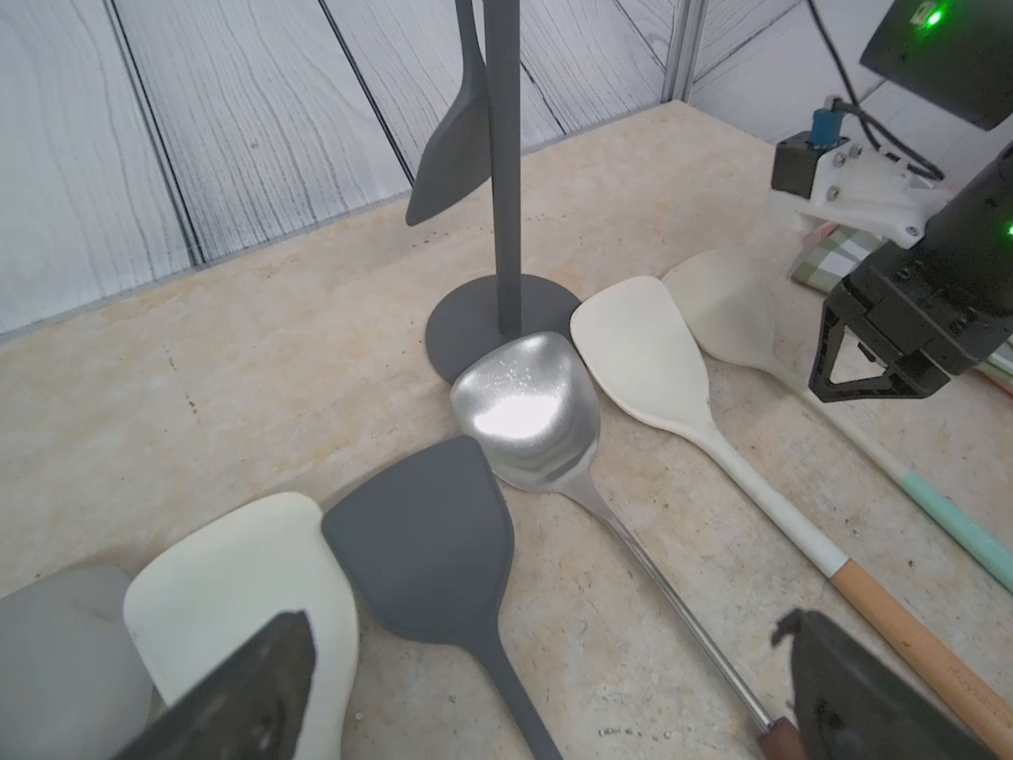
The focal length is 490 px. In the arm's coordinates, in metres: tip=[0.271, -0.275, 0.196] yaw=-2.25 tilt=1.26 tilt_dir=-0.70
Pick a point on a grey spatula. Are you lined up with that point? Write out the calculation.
Grey spatula: pixel (417, 533)
Spot straight below the gripper: below the picture
Offset right in the picture: about -0.055 m
Offset up in the picture: about 0.088 m
Picture right, in the arm's axes = (cos(yaw), sin(yaw)) = (cos(-2.25), sin(-2.25)) = (-0.628, -0.778)
Picture up, in the arm's axes = (-sin(yaw), cos(yaw)) = (0.778, -0.628)
Move = offset right * picture right + offset up * picture up = -0.055 * (-0.628, -0.778) + 0.088 * (0.778, -0.628) = (0.103, -0.012) m
Goal = tip + move = (0.271, -0.275) + (0.103, -0.012) = (0.374, -0.287) m
Length of the move = sqrt(0.103^2 + (-0.012)^2) = 0.104 m
Lined up (within 0.02 m)? 0.104 >= 0.02, so no
